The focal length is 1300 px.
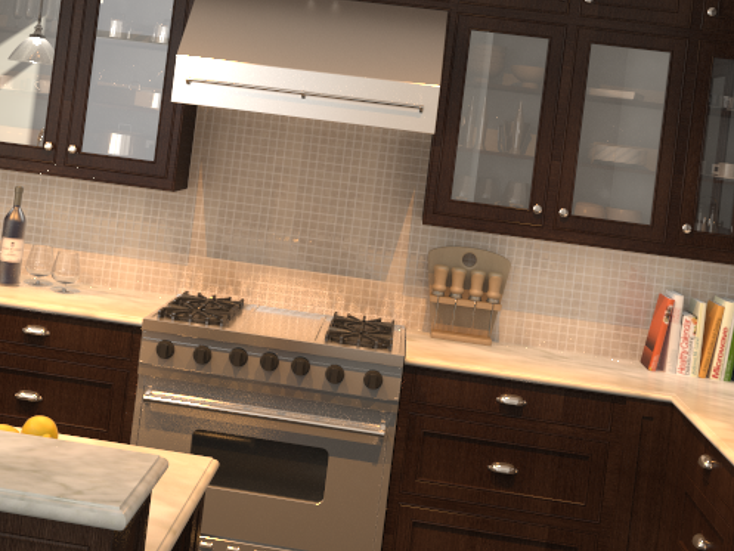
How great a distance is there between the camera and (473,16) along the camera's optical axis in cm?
475

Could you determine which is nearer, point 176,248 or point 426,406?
point 426,406

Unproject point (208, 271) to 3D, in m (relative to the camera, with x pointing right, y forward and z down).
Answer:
(-0.63, 5.18, -0.02)

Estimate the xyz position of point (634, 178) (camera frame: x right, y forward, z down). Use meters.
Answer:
(0.96, 4.80, -0.36)

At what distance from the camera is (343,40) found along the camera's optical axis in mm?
4608

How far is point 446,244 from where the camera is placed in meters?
5.14

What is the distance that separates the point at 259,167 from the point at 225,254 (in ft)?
1.22

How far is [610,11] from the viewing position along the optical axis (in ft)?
15.5

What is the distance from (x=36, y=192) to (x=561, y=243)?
2084 millimetres

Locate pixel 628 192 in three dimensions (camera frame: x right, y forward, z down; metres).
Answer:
(0.94, 4.81, -0.30)

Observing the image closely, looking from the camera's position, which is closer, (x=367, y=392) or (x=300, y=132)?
(x=367, y=392)

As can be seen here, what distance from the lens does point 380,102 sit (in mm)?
4461

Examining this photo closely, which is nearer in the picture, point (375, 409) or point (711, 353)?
point (375, 409)

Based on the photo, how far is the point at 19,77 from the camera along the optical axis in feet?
15.8

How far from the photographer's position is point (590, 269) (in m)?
5.13

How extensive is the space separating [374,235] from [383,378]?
2.59ft

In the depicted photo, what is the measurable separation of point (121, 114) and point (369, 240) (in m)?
1.09

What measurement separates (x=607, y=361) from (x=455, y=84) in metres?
1.19

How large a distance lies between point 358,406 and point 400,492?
332mm

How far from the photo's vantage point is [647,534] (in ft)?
15.1

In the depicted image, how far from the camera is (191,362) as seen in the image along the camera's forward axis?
4.55 metres
